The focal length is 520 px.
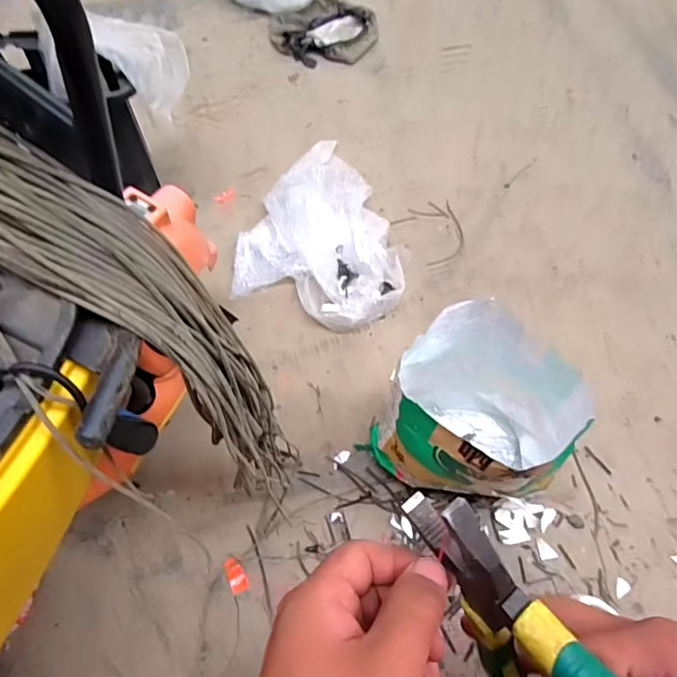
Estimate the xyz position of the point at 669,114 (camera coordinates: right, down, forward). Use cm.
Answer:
(80.4, -53.8, 137.2)

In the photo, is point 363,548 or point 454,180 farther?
point 454,180

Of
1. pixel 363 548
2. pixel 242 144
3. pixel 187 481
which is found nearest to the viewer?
pixel 363 548

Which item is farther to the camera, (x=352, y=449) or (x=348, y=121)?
(x=348, y=121)

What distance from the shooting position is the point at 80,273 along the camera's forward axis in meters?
0.336

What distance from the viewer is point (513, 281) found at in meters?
1.071

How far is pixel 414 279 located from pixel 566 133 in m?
0.620

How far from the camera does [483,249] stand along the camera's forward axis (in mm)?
1121

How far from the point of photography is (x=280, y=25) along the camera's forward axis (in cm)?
165.0

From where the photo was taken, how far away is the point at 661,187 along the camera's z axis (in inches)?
47.91

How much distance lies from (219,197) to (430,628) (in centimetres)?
118.2

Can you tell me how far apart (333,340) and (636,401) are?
21.04 inches

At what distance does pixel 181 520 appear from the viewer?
79.5 centimetres

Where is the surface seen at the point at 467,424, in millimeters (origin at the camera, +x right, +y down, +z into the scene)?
(209, 144, 855)

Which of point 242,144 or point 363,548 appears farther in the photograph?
point 242,144

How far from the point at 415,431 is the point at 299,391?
1.068 ft

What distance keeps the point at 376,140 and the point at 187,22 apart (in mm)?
814

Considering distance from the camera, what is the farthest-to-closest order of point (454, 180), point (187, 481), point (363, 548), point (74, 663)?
point (454, 180) > point (187, 481) > point (74, 663) > point (363, 548)

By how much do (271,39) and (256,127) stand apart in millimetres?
386

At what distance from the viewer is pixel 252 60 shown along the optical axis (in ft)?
5.150

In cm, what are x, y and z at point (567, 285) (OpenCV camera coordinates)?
(44.5, -9.9, 105.4)

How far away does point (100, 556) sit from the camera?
769 mm

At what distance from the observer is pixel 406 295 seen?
104.6 centimetres
